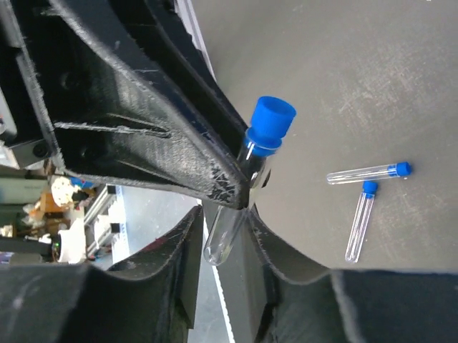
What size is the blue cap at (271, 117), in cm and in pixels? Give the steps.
Physical span ≈ 1.6 cm
Edges: (258, 144), (281, 99)
Span in the image = √((281 − 258)² + (144 − 99)²) = 51 px
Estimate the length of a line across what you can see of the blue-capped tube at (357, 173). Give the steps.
Physical span ≈ 8.6 cm
Edges: (327, 177), (410, 168)
Span in the image = √((410 − 327)² + (177 − 168)²) = 83 px
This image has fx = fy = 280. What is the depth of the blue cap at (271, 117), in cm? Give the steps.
Depth = focal length × physical span / span in the image = 280 × 1.6 / 51 = 8.8 cm
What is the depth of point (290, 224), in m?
0.361
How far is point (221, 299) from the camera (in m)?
0.444
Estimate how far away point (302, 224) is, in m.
0.347
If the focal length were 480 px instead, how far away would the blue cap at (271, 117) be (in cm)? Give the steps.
Depth = focal length × physical span / span in the image = 480 × 1.6 / 51 = 15.1 cm
